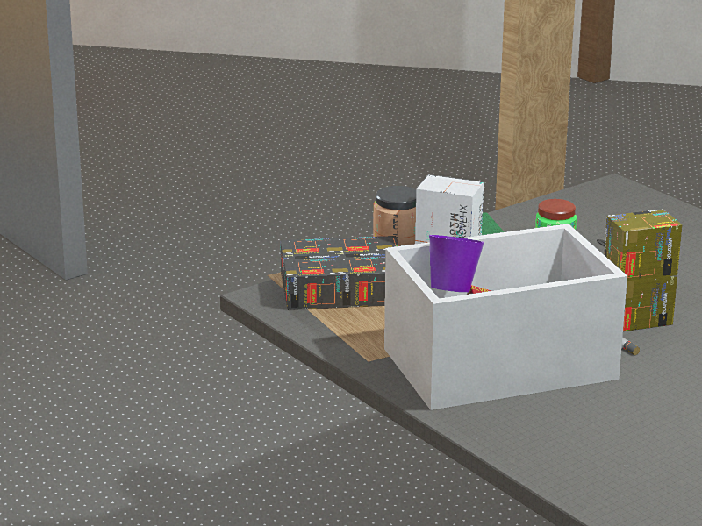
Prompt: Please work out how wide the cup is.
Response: Approximately 0.2 feet.

